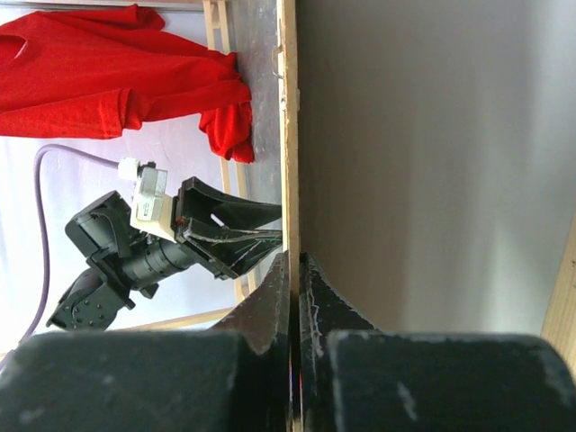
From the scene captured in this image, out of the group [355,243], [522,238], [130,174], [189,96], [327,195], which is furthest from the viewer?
[189,96]

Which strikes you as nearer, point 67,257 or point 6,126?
point 6,126

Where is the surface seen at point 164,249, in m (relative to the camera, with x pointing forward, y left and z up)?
(0.444, 0.139, -0.038)

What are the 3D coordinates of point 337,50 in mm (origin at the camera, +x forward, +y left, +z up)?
(296, -38, 126)

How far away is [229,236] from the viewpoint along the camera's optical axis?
423mm

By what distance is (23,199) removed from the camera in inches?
29.74

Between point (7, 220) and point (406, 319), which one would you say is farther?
point (7, 220)

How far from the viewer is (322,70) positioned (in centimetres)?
32.7

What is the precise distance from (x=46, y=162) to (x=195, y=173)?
280 mm

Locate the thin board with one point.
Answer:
(288,179)

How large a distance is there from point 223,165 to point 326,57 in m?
0.44

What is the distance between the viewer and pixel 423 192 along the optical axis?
211mm

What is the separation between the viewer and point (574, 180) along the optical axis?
12.8 centimetres

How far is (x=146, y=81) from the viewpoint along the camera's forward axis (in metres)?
0.57

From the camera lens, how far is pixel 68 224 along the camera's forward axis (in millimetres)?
439

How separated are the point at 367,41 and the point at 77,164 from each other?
2.295 feet

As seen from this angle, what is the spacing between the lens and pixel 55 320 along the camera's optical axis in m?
0.45

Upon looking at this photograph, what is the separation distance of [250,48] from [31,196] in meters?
0.52
